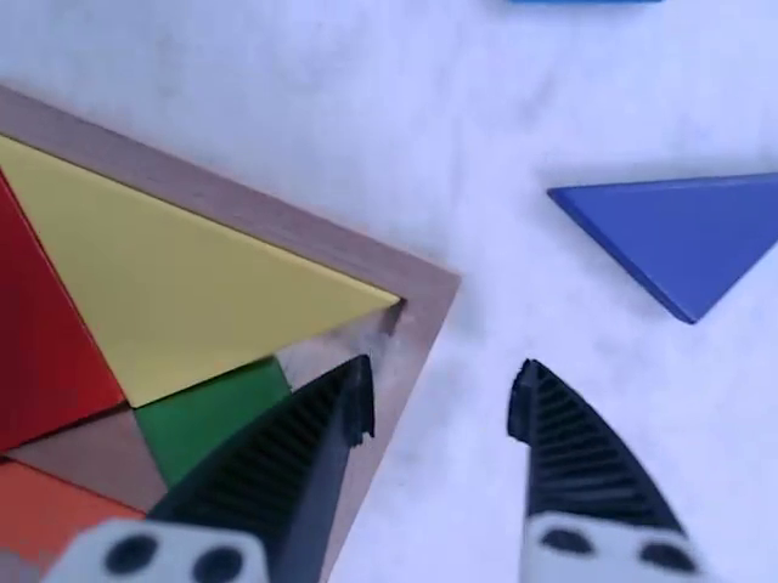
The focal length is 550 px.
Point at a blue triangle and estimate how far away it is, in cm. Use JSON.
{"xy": [687, 237], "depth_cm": 13.4}
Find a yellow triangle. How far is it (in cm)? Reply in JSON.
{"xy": [182, 298], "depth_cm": 13.2}
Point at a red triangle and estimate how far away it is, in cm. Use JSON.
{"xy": [57, 381], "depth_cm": 13.6}
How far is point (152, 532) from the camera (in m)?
0.075
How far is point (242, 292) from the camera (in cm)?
13.1
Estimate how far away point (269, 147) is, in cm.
13.6
